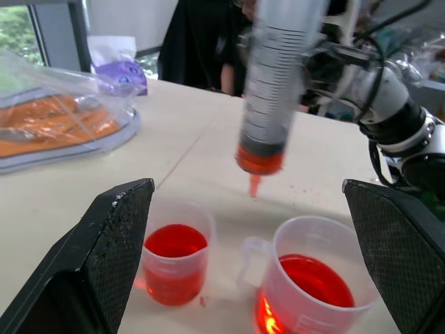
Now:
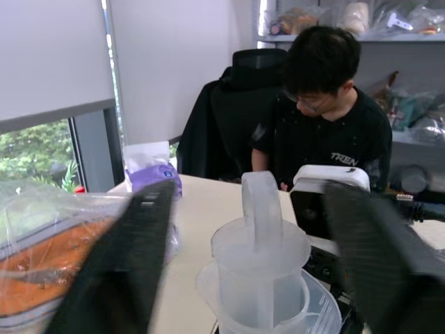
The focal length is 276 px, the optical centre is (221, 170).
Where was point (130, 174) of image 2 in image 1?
[96, 67]
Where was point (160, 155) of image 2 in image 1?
[125, 50]
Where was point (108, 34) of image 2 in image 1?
out of view
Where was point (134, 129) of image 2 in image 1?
[103, 31]
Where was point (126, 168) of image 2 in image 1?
[91, 60]
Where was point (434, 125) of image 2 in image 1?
[404, 59]
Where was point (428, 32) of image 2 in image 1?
out of view
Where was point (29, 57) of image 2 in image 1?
out of view
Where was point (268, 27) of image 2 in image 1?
out of view
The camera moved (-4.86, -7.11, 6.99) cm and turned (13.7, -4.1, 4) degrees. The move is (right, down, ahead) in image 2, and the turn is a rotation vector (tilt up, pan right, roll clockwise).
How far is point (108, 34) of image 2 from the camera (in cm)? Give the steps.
In image 1: out of view, so can't triangulate
Estimated depth ≈ 85.1 cm
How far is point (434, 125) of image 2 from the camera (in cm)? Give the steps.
In image 1: (404, 59)
Lens distortion: too large to triangulate
Estimated depth ≈ 125.0 cm
